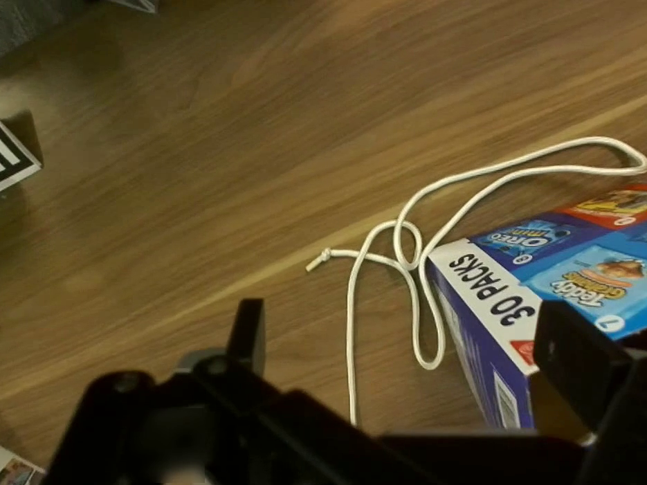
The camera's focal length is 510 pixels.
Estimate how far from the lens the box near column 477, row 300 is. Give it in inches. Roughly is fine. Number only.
15
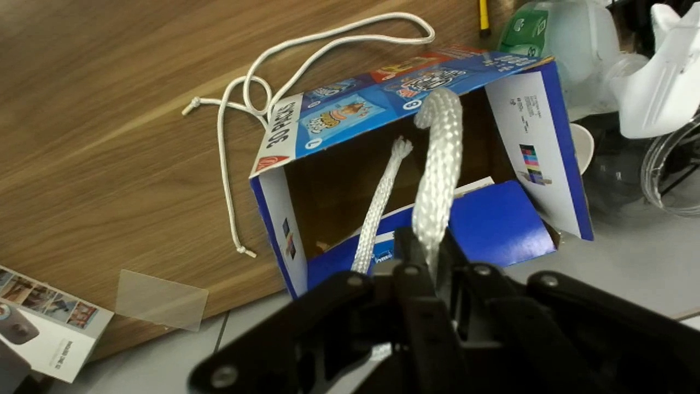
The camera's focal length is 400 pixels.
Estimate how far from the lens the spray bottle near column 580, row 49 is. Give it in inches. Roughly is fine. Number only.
15
